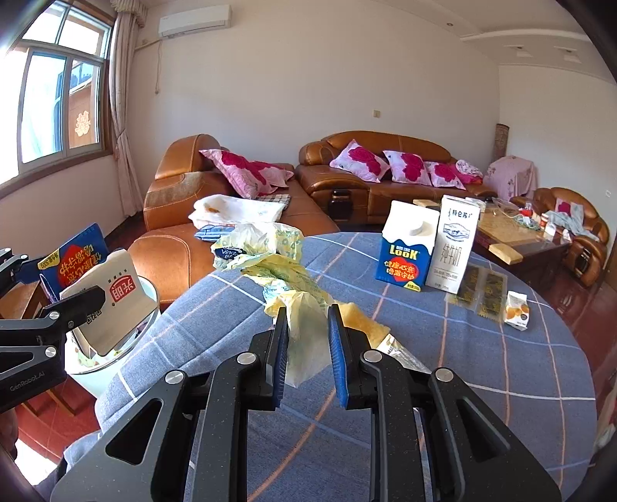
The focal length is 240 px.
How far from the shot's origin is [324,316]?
12.1 centimetres

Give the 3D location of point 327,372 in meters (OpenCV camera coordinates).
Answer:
(0.021, 0.111, 0.204)

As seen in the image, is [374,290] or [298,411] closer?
[298,411]

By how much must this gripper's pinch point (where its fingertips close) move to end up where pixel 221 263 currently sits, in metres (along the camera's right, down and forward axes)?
(-0.062, -0.029, 0.038)

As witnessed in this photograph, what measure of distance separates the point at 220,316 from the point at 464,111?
161.17 inches

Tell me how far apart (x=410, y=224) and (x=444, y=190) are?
2.249m

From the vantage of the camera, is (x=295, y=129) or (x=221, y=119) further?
(x=295, y=129)

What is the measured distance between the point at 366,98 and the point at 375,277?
2.821 metres

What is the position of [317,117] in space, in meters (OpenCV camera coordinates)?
(0.135, -1.519, 2.371)

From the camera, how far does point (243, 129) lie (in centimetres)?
227.4

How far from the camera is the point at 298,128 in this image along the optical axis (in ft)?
7.850

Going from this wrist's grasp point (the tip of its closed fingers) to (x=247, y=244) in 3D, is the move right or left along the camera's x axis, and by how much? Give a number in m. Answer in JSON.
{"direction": "left", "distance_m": 0.043}

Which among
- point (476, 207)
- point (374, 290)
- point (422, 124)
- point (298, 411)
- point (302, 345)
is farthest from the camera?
point (422, 124)

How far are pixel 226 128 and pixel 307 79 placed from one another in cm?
105.7

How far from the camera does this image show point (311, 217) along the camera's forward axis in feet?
3.776

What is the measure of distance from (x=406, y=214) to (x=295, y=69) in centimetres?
265.9

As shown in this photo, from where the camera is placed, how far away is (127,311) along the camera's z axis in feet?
0.463

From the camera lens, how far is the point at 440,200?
194.1 cm

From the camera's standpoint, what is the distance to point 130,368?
0.556 ft

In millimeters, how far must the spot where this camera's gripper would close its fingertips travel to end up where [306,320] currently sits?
14

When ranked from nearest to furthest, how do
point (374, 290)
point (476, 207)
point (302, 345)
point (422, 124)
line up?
point (302, 345) < point (476, 207) < point (374, 290) < point (422, 124)

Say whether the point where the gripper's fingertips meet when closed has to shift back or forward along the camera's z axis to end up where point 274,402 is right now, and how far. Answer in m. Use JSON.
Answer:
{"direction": "back", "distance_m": 0.065}

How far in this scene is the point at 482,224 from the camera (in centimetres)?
107.2

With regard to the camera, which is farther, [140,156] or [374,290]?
[140,156]

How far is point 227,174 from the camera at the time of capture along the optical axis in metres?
1.377

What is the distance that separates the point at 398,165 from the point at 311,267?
7.346ft

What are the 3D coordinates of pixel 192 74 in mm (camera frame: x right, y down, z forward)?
(-1227, -1939, 1827)
